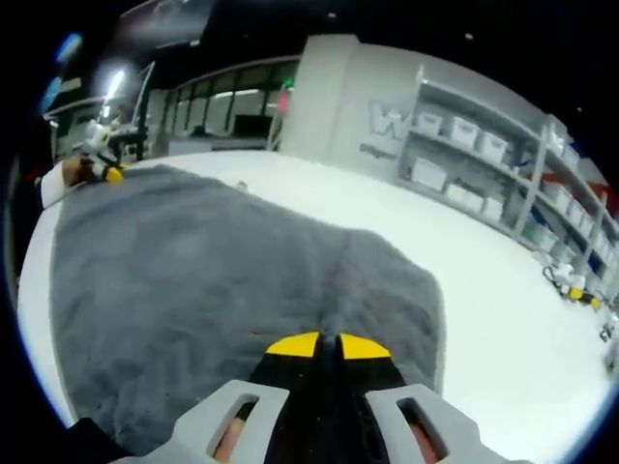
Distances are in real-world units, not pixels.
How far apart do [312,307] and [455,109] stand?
275.8 centimetres

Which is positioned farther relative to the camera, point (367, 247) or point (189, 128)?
point (189, 128)

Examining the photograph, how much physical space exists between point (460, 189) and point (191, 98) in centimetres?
638.4

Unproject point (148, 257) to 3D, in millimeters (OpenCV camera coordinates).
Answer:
(-142, 14, 124)

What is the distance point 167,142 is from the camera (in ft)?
6.46

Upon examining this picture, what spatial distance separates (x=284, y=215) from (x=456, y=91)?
2.21 m

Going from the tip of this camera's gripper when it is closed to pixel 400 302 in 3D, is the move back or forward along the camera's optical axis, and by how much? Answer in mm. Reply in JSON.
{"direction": "forward", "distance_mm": 23}

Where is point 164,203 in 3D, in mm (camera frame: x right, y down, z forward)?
(-200, -48, 203)

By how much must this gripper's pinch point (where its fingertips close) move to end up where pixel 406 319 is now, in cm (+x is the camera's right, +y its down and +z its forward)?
(5.1, 0.2, 0.7)

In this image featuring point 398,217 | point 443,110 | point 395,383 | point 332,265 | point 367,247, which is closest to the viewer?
point 395,383

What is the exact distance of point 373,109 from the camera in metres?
2.21

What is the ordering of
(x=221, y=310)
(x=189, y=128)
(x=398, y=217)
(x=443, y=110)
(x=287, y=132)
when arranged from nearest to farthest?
(x=221, y=310), (x=398, y=217), (x=443, y=110), (x=287, y=132), (x=189, y=128)

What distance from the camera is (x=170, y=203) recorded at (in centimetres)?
20.7

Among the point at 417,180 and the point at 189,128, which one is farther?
the point at 189,128

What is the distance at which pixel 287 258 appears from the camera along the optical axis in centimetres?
17.4

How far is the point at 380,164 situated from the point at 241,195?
2.52 metres

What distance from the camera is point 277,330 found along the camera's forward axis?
11.1 cm

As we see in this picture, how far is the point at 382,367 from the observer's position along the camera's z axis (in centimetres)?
7.5

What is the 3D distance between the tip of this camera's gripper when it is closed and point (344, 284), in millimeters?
37

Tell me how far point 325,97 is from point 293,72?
1456 millimetres

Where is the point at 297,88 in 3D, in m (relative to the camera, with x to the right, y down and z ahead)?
(-0.342, -2.102, 2.255)

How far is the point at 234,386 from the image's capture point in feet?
0.19

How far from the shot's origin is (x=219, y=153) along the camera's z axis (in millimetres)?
777

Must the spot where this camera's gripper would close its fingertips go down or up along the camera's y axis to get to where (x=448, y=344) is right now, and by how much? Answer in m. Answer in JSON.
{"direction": "down", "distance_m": 0.030}

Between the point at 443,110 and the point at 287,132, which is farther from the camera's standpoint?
the point at 287,132

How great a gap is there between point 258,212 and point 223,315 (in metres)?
0.16

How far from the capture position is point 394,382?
6.4cm
